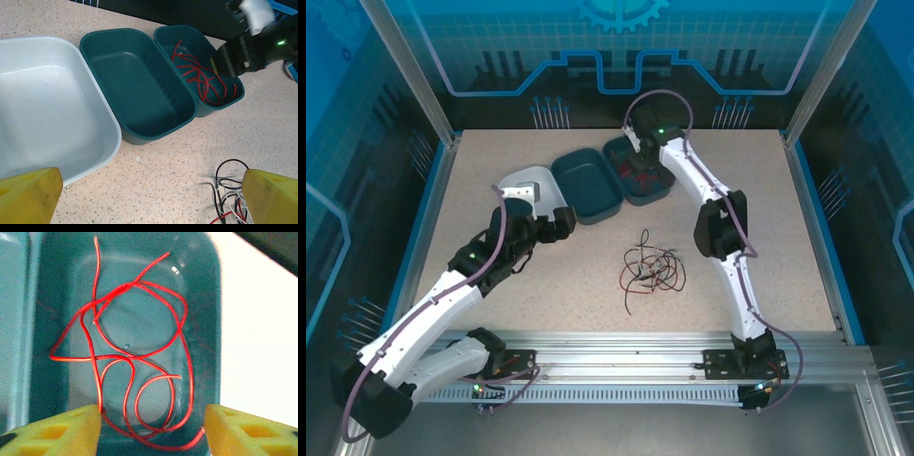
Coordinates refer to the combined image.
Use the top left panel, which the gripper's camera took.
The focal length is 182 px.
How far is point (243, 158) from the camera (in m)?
0.410
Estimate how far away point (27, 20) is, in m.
0.395
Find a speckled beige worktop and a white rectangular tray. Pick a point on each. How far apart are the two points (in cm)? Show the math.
Speckled beige worktop: at (163, 163), depth ≈ 34.0 cm
White rectangular tray: at (42, 107), depth ≈ 31.2 cm
Gap across the image ≈ 23.6 cm
Depth gap = 34.0 − 31.2 = 2.8 cm
Distance = √(gap across the image² + depth gap²) = √(23.6² + 2.8²) = 23.8 cm
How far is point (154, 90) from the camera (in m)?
0.413
